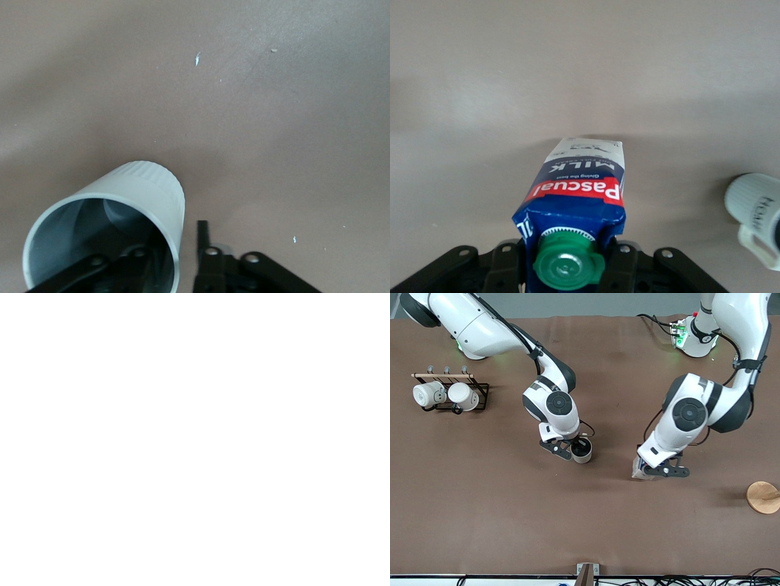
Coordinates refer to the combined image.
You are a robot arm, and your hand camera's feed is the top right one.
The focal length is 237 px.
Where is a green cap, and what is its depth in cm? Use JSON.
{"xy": [568, 266], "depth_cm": 11.1}
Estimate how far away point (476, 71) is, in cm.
33.1
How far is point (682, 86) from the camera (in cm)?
32.6
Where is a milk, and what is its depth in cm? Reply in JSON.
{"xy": [579, 190], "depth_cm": 13.2}
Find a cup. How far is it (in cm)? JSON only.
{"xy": [756, 207], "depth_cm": 28.2}
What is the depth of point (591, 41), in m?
0.32
